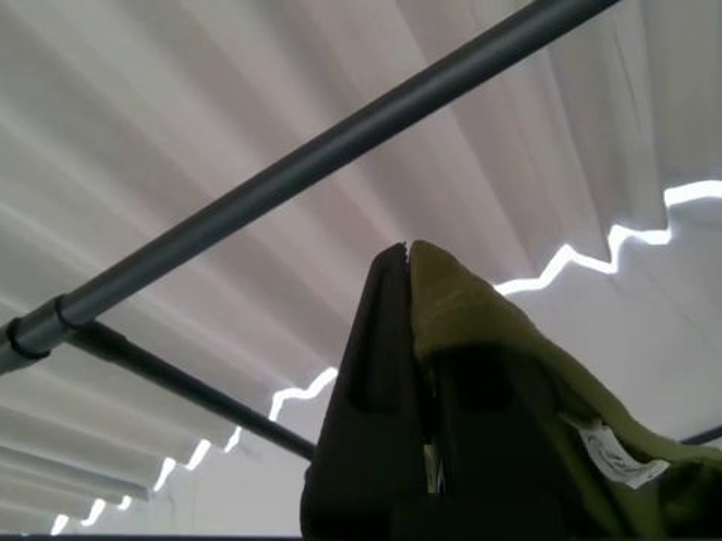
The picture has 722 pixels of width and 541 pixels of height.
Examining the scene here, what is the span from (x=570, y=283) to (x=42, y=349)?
134.1cm

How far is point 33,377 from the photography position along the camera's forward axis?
131.0 cm

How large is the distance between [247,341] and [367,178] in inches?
24.66

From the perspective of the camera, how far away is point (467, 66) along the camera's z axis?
0.733 feet

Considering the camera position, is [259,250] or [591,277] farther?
[591,277]

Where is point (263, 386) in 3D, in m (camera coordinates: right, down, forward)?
(-0.311, 0.384, 1.602)

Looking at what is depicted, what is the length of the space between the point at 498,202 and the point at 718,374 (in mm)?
643

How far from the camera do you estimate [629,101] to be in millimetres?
1052

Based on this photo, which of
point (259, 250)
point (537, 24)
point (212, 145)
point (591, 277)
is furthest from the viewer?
point (591, 277)

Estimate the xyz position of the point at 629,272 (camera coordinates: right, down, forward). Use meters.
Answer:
(0.754, 0.006, 1.331)

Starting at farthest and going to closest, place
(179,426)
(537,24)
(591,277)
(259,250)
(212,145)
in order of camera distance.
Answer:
1. (179,426)
2. (591,277)
3. (259,250)
4. (212,145)
5. (537,24)

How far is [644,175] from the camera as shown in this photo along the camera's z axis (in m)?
1.20

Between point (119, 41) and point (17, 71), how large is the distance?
178 mm

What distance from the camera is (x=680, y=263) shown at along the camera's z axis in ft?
4.18

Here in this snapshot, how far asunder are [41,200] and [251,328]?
1.967 ft

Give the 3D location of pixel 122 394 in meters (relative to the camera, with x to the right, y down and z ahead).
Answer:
(-0.701, 0.368, 1.446)

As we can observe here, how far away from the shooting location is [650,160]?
1.16 metres

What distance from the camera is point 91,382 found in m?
1.38

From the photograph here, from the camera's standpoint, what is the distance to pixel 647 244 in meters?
1.35

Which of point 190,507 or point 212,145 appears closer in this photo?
point 212,145

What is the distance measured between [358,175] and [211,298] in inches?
19.80

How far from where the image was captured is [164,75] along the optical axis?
33.69 inches
